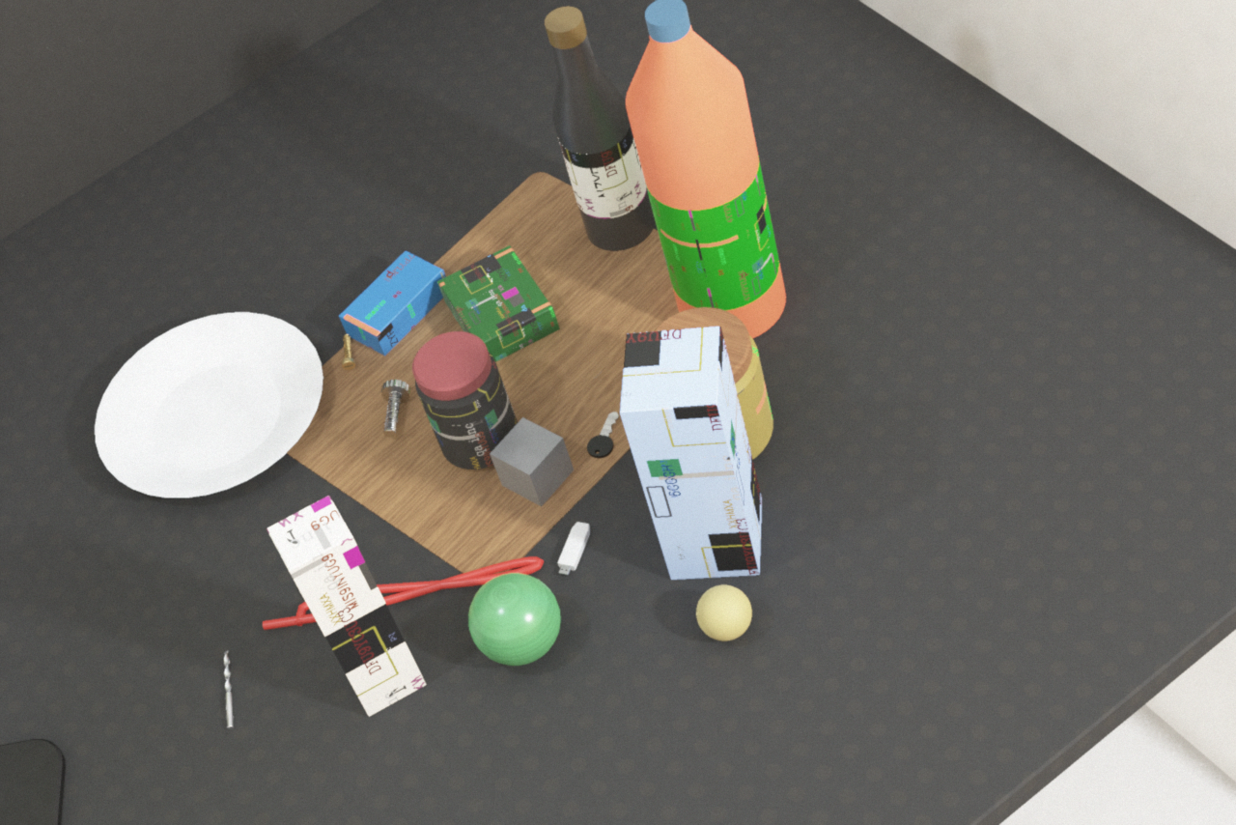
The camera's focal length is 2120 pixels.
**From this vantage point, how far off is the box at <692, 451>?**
around 1.45 metres

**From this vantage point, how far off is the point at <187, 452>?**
around 1.74 metres

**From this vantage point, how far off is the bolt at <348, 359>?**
around 1.76 metres

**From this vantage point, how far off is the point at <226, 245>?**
around 1.90 metres

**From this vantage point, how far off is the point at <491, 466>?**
around 1.67 metres

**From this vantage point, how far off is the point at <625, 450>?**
around 1.66 metres

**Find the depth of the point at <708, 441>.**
around 1.44 metres

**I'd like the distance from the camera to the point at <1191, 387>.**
around 1.59 metres

